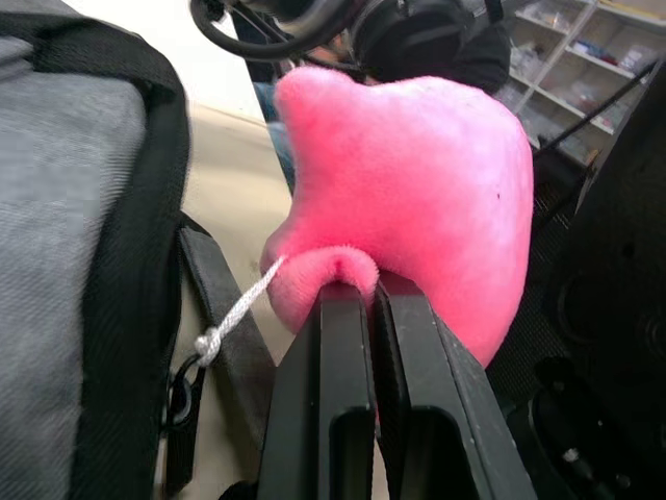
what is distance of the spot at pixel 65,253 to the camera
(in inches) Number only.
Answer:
3.1
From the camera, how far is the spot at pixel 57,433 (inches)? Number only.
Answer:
2.8
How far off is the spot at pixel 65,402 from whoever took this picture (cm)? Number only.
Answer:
7.2
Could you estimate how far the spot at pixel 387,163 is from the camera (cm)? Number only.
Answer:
8.7
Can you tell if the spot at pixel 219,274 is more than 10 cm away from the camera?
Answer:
Yes.
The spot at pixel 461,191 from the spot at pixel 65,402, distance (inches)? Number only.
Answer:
3.5
